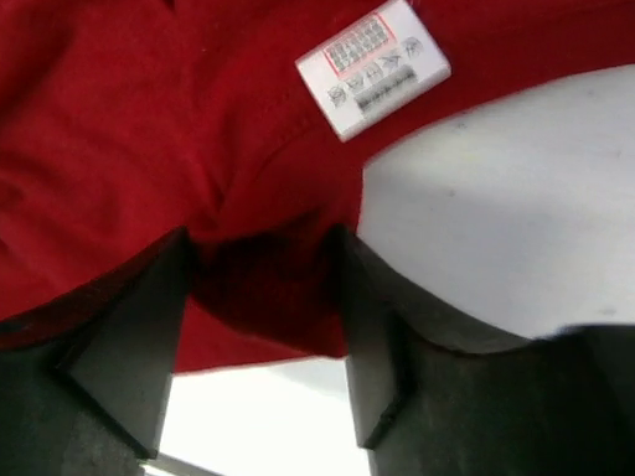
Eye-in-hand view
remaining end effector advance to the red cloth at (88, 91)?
approx. 3.7 centimeters
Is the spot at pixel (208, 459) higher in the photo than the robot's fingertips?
no
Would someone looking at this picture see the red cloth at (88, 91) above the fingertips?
yes
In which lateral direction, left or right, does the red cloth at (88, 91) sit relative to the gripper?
left
